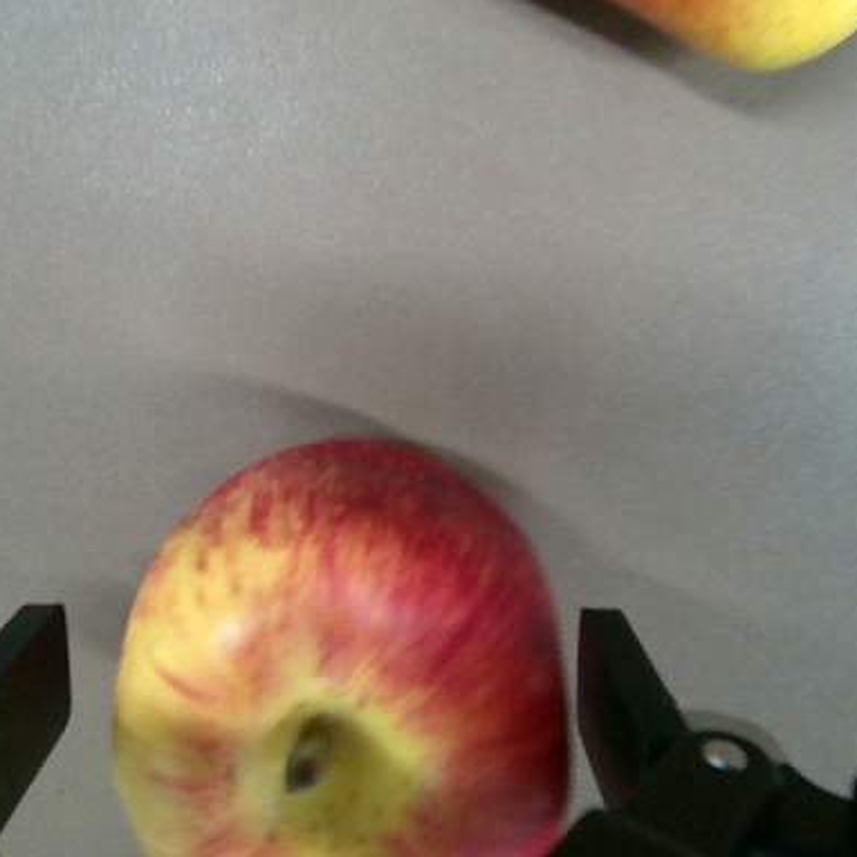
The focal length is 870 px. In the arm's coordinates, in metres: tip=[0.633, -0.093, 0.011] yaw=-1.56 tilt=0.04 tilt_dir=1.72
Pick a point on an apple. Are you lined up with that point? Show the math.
Apple: at (342, 676)
Spot straight below the gripper: (322, 656)
Error right in the picture ≈ 0.008 m
Error up in the picture ≈ 0.021 m (measured parallel to the ground, though from here the point appears below the landing spot)
Picture right, in the arm's axes = (cos(yaw), sin(yaw)) = (cos(-1.56), sin(-1.56)) = (0.011, -1.000)
Picture up, in the arm's axes = (-sin(yaw), cos(yaw)) = (1.000, 0.011)
Move = error right × picture right + error up × picture up = 0.008 × (0.011, -1.000) + 0.021 × (1.000, 0.011) = (0.021, -0.008) m
New position = tip + move = (0.633, -0.093) + (0.021, -0.008) = (0.654, -0.101) m
Distance to move = √(0.021² + (-0.008)²) = 0.022 m
Lined up (within 0.02 m)? 0.022 ≥ 0.02, so no
